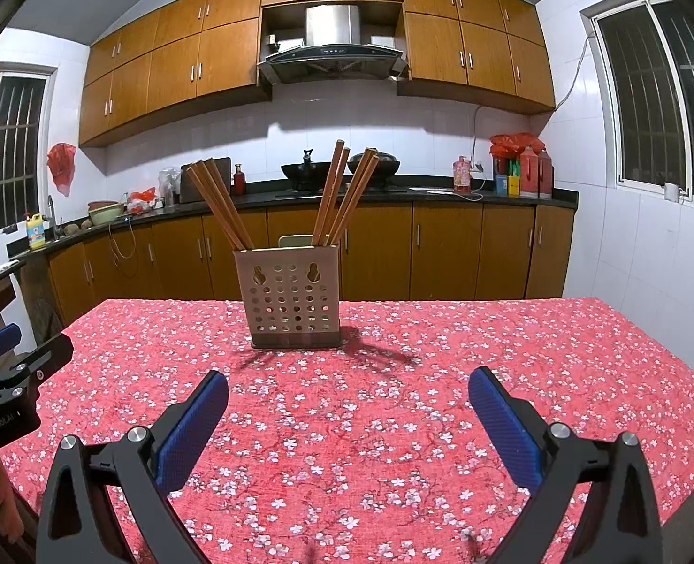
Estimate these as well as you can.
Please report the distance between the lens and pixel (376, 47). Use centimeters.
124.8

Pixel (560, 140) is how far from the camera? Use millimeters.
1456

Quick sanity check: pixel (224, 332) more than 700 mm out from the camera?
no

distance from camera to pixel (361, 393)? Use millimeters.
305

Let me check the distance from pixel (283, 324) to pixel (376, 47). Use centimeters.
166.3

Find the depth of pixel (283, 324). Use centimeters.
38.4

